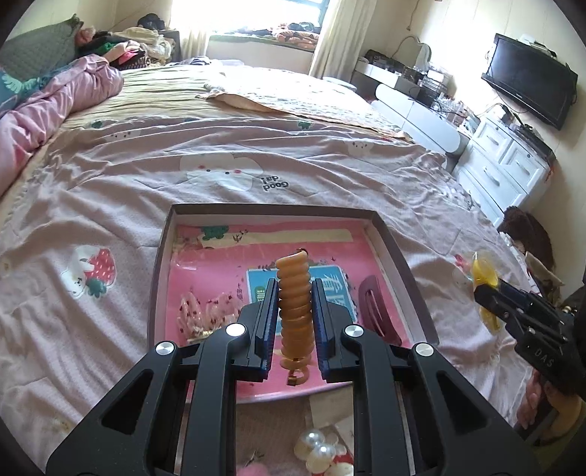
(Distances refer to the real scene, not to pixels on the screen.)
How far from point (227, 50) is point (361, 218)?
2595 millimetres

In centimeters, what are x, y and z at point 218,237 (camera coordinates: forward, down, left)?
(28.6, 0.0, 9.5)

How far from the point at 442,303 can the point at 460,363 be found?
4.01 inches

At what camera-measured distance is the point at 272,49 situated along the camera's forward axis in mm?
1912

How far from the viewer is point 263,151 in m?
0.413

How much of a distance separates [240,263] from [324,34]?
2.630 m

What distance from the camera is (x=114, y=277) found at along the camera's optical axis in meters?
0.206

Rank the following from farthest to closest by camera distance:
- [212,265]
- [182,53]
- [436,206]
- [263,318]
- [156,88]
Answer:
1. [182,53]
2. [156,88]
3. [436,206]
4. [212,265]
5. [263,318]

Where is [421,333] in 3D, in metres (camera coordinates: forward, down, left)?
(0.237, 0.119, -0.159)

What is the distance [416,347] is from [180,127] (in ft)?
1.817

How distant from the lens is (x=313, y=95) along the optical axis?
90.3 cm

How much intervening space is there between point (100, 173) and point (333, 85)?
1.427 m

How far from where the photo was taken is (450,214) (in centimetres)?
46.5

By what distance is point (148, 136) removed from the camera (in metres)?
0.385

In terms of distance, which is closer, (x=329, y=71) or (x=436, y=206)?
(x=436, y=206)

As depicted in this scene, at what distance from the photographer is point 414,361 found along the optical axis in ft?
0.191

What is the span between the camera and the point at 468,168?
1.106 meters

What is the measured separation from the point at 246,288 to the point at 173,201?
170mm

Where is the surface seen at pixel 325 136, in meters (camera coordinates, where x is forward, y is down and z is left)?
(0.523, -0.247, -0.079)

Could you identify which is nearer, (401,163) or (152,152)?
(152,152)

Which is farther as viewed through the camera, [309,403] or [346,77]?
[346,77]

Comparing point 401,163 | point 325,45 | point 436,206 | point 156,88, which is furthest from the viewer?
point 325,45

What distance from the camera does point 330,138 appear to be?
1.720 feet
